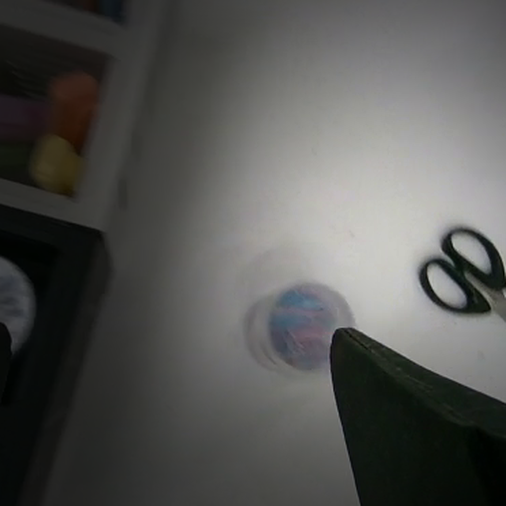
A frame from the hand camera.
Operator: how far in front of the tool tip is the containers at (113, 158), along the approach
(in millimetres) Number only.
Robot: 123
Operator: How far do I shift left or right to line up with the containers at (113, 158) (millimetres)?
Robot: left 30
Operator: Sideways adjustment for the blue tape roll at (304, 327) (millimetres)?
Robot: right 80
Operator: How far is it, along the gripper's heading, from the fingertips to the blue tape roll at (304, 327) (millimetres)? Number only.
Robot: 109
